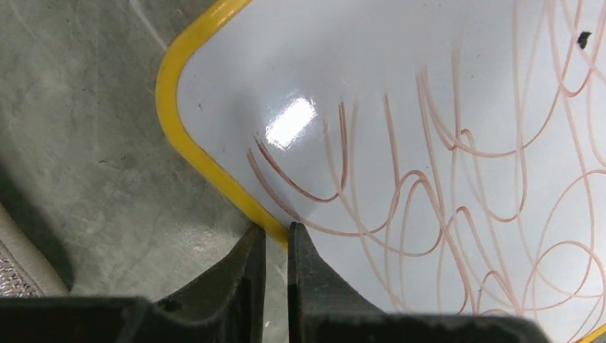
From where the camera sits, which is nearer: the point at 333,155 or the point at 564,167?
the point at 333,155

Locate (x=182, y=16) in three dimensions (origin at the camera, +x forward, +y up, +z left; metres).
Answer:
(0.113, 0.044, 0.034)

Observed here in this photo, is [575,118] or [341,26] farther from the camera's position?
[575,118]

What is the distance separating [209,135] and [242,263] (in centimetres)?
4.8

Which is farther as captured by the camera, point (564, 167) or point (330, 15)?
point (564, 167)

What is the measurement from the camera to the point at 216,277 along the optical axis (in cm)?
9.1

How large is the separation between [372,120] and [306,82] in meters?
0.028

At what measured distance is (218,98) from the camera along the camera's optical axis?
0.403ft

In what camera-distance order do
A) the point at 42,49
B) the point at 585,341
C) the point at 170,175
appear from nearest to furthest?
the point at 42,49 < the point at 170,175 < the point at 585,341

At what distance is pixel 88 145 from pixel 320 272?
8.2 cm

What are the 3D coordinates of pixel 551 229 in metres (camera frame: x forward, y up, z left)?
(0.191, -0.028, -0.119)

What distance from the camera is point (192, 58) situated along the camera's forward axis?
0.115 m

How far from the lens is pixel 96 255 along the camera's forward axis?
13.9cm

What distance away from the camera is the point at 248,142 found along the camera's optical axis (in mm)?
132

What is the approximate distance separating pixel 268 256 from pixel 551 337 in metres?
0.216

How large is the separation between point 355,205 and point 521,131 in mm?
72

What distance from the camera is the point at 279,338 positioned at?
4.2cm

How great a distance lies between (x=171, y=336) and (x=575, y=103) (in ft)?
0.576

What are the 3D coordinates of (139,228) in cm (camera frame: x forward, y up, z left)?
(13.9, -2.0, 5.8)

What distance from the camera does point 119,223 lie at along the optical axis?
0.136 m

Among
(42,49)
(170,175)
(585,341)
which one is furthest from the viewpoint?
(585,341)

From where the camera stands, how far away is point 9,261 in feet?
0.380

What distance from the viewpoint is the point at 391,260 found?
0.568ft
